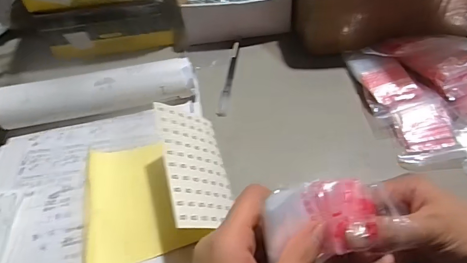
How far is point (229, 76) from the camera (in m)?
0.473
